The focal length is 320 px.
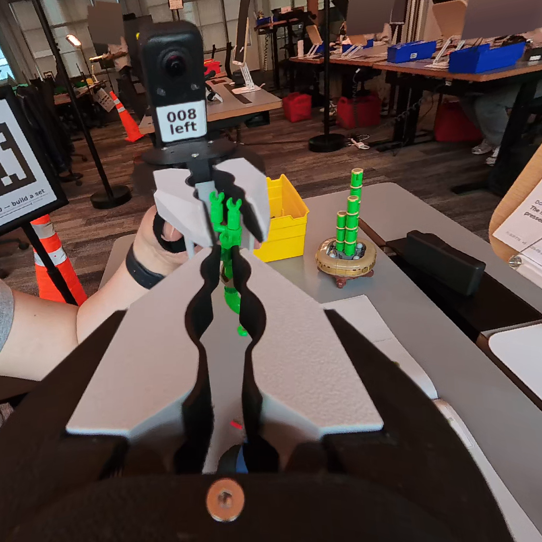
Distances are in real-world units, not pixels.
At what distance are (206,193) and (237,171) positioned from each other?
4.5cm

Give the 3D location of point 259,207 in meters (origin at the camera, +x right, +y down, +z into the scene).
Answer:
(-0.008, -0.034, 0.174)

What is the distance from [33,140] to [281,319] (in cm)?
97.9

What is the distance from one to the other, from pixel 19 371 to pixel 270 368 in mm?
429

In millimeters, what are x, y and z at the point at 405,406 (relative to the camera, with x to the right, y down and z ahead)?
(27, 28, 72)

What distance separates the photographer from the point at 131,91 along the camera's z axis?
1.928 metres

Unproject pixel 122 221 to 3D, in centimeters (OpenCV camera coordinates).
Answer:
(-125.8, -41.7, 255.9)

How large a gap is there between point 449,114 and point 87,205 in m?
3.394

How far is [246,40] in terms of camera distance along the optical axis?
1.813m

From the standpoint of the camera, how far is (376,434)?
2.61 inches

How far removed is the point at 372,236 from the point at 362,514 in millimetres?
699

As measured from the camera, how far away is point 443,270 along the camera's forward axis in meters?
0.558

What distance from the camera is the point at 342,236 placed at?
563 millimetres

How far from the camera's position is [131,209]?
273.9 centimetres

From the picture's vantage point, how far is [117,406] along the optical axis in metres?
0.064

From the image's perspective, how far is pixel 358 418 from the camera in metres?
0.069

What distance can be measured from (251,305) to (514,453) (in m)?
0.396

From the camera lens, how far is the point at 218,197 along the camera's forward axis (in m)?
0.144
